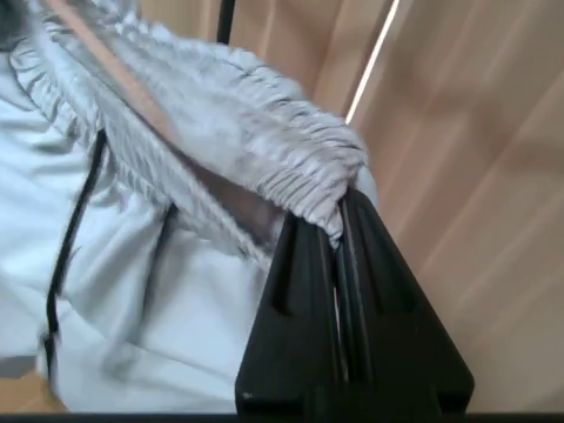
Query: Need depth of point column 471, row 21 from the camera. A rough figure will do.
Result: about 57 cm
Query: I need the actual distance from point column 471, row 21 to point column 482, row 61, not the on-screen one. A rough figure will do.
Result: about 6 cm
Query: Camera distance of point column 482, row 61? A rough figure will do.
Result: about 58 cm
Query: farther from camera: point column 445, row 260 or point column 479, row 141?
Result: point column 445, row 260
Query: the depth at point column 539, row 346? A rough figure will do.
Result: about 73 cm
